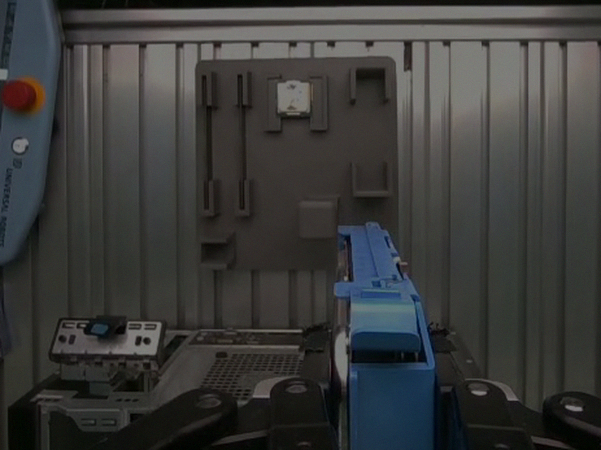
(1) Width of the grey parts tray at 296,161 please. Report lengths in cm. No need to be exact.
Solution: Probably around 21cm.
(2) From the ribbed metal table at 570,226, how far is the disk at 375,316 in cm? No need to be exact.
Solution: Just about 46cm.
